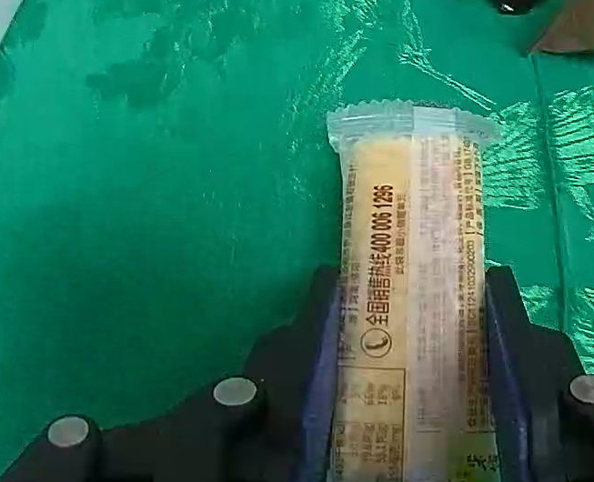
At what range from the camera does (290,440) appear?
0.247 feet

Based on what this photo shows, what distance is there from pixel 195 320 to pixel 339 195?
4.9 centimetres

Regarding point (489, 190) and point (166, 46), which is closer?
point (489, 190)

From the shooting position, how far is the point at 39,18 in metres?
0.173

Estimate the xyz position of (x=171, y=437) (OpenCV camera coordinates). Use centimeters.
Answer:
(-1.8, 2.8, 7.4)

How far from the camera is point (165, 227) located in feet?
0.467

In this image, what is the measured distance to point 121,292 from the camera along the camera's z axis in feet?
0.448

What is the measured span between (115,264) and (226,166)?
3.9cm

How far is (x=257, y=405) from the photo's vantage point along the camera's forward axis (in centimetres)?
7.9

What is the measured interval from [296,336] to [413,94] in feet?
0.297

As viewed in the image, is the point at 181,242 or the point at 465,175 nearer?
the point at 465,175

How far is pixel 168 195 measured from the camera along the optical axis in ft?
0.478

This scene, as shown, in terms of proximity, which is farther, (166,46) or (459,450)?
(166,46)

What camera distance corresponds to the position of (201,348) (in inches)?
5.14

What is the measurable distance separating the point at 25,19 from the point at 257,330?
13.6 centimetres

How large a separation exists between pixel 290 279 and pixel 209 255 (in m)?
0.021

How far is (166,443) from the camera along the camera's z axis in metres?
0.073

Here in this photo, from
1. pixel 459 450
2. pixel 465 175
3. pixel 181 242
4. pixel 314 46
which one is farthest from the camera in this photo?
pixel 314 46

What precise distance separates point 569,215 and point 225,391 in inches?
4.14

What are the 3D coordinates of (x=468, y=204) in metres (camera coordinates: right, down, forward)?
(0.036, -0.007, 0.116)

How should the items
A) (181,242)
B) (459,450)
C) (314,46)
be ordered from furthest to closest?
(314,46) > (181,242) > (459,450)

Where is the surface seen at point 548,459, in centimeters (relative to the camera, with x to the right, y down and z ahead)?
(3.2, 3.1, 6.7)

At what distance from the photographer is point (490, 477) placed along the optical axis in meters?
0.094
